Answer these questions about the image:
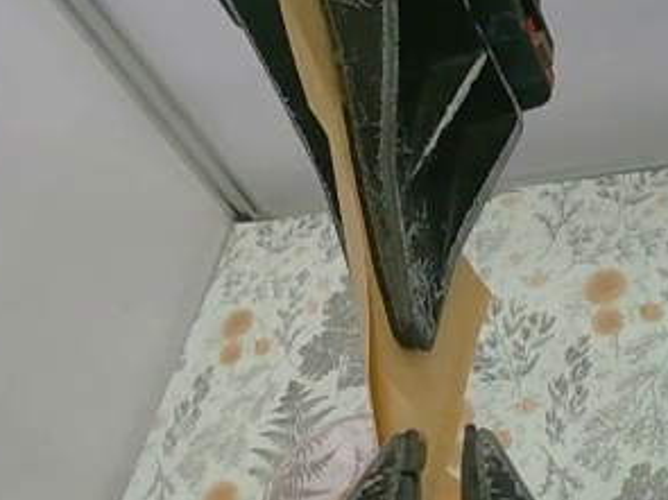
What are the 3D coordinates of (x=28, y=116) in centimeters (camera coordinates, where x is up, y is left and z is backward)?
(12.3, 28.3, -89.1)

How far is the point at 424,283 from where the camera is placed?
205 millimetres

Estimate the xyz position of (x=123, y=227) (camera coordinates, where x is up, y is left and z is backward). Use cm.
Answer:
(2.1, 21.7, -97.5)

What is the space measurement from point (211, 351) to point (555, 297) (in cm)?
38.3

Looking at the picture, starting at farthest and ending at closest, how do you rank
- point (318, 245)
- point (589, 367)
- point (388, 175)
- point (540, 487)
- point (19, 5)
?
point (318, 245) → point (19, 5) → point (589, 367) → point (540, 487) → point (388, 175)

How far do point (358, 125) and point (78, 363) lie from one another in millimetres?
750

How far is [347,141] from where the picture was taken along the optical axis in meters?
0.205

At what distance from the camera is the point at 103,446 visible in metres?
0.905

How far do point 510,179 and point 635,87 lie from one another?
16.1 cm

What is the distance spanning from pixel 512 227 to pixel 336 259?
20.1 cm

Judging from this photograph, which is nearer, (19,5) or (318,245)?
(19,5)

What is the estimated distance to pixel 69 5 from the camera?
945 mm

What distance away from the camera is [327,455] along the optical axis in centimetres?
81.3

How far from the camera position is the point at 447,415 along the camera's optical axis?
0.685 ft

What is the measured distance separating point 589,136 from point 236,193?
436 millimetres

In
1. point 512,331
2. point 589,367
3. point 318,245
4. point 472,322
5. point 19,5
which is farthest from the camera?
point 318,245

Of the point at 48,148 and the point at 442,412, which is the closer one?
the point at 442,412

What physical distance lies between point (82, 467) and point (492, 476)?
2.705ft

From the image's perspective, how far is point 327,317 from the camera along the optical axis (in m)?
0.929

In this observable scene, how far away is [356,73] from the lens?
20.3 cm

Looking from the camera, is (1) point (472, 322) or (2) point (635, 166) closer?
(1) point (472, 322)

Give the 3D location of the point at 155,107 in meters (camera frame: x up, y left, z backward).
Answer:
(0.154, 0.192, -1.027)

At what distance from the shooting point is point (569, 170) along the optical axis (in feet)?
3.040
